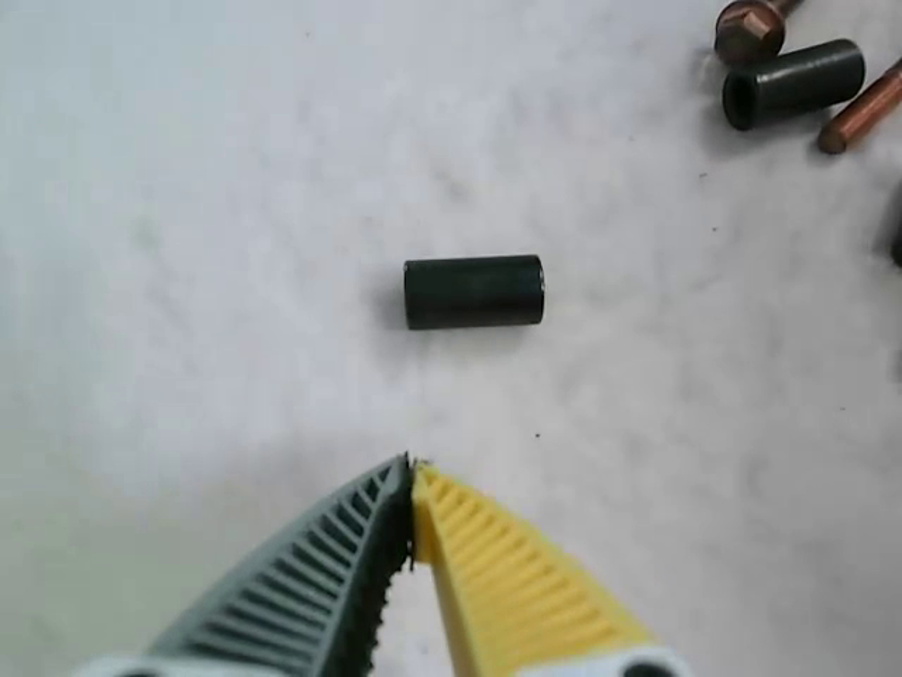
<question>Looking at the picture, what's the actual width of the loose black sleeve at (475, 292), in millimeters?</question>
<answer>about 16 mm</answer>
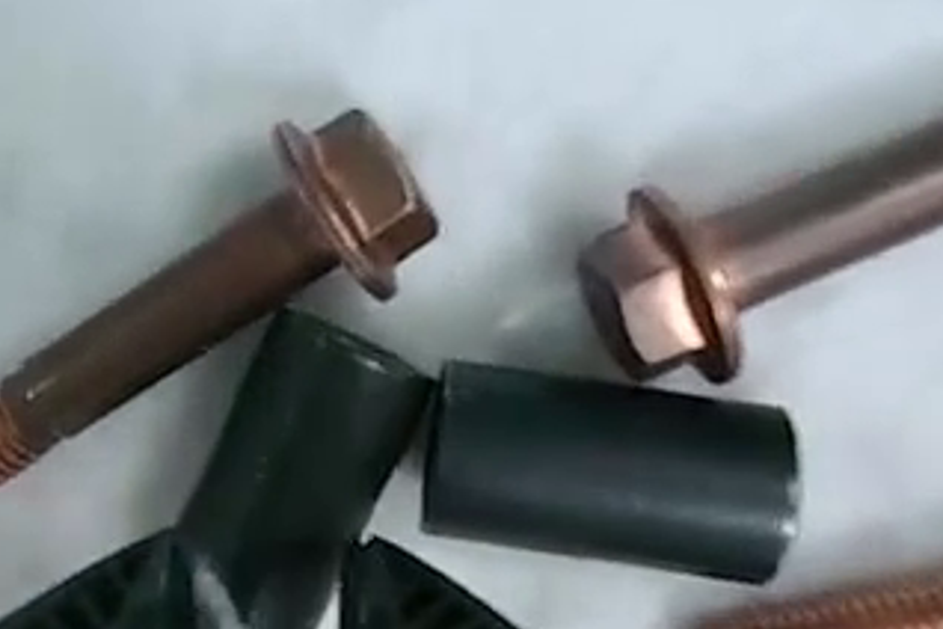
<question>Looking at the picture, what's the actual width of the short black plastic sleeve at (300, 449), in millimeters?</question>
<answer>about 16 mm</answer>
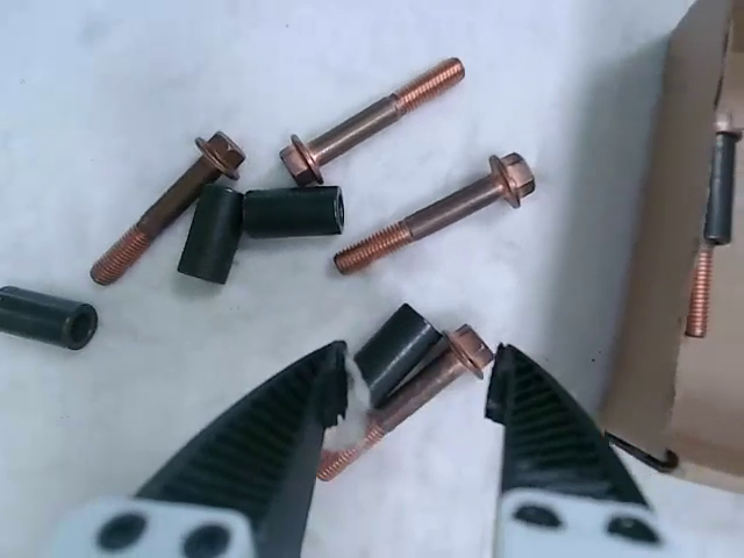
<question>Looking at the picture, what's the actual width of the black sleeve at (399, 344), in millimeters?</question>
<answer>about 17 mm</answer>
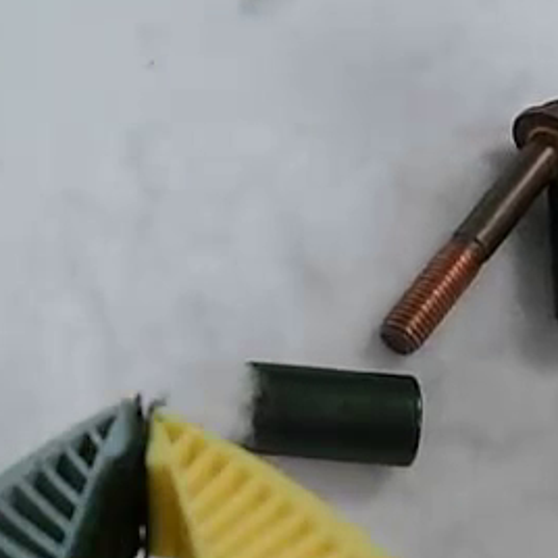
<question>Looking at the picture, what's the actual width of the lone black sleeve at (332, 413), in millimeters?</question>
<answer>about 17 mm</answer>
